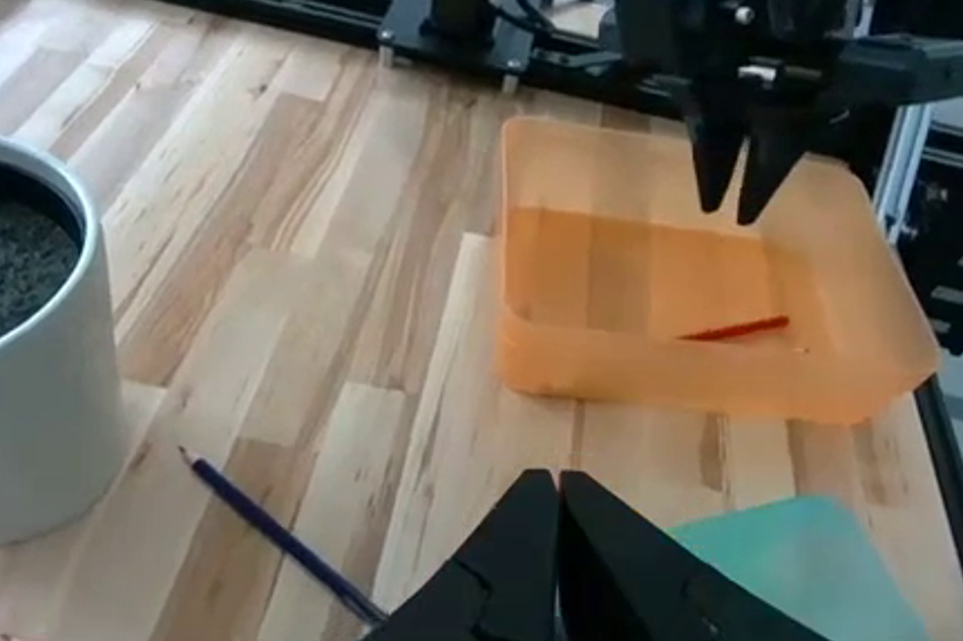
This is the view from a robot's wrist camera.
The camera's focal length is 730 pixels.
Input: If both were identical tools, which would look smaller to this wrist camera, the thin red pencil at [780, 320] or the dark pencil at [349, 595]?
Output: the thin red pencil
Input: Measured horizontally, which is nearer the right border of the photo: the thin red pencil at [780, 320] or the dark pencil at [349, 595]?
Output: the thin red pencil
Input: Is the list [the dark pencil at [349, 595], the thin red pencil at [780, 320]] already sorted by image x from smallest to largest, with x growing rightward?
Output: yes
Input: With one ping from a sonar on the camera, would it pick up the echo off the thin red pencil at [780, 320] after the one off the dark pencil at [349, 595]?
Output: yes
